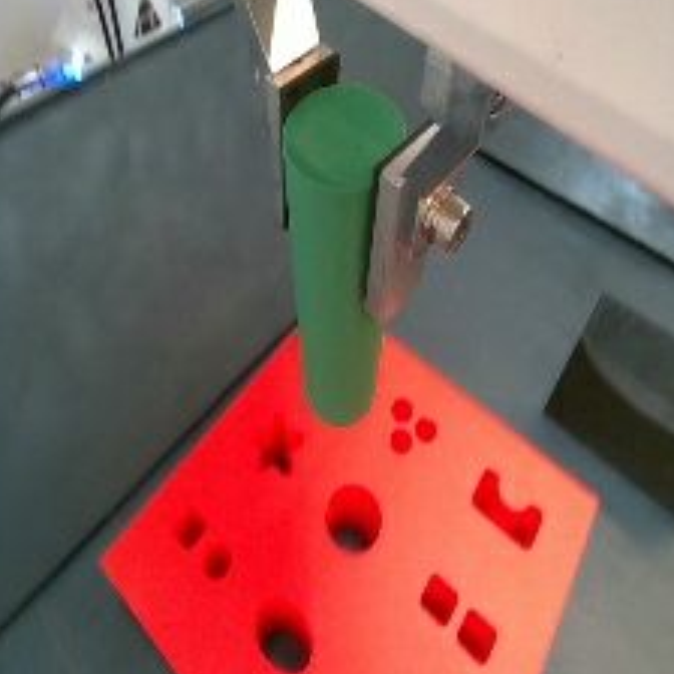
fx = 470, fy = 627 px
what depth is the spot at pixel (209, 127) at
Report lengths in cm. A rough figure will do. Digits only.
40
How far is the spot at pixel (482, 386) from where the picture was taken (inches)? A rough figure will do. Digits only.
17
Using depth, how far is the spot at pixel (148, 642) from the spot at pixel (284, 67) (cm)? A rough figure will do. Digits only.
29
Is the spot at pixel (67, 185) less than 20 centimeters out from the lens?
Nope
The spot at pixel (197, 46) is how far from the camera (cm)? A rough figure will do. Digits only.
39
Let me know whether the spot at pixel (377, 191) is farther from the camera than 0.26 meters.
Nope
